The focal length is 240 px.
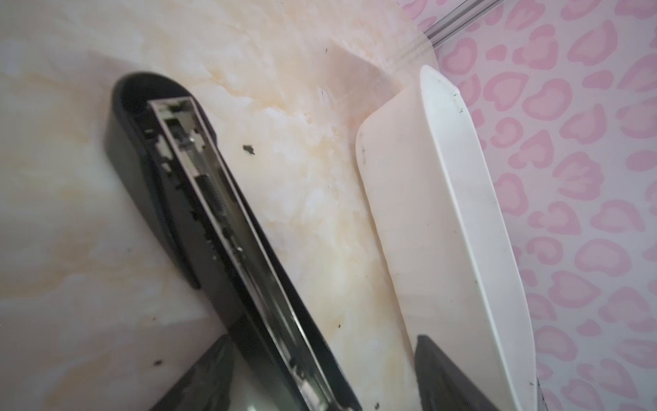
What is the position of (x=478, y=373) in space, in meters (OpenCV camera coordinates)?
(0.094, 0.098, 0.155)

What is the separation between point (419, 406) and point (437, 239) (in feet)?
0.422

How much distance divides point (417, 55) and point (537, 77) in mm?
264

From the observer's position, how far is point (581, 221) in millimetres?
490

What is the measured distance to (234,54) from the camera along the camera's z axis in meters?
0.136

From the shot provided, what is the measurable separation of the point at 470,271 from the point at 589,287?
0.563 meters

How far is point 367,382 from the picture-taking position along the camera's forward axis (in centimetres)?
15.3

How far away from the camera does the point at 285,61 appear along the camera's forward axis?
167 millimetres

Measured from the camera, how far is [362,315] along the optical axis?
0.164 metres

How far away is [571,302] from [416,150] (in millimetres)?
606

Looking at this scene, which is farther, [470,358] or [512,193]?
[512,193]

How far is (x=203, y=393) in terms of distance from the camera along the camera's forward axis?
0.070 m

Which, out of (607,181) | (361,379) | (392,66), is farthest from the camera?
(607,181)

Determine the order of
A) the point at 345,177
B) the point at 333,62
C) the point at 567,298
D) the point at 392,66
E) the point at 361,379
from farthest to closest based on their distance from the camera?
the point at 567,298 → the point at 392,66 → the point at 333,62 → the point at 345,177 → the point at 361,379

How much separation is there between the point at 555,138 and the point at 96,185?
68.0 cm

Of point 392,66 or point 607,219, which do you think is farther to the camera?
point 607,219

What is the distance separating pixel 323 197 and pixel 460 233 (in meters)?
0.086

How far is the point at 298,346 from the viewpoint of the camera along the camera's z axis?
0.291 ft

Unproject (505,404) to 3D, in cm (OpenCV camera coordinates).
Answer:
(10.4, 11.0, 14.6)

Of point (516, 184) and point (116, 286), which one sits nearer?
point (116, 286)

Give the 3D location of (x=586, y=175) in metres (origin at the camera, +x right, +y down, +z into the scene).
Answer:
(0.487, -0.052, 0.477)

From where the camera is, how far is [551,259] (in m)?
0.523

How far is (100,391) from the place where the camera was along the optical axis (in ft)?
0.226
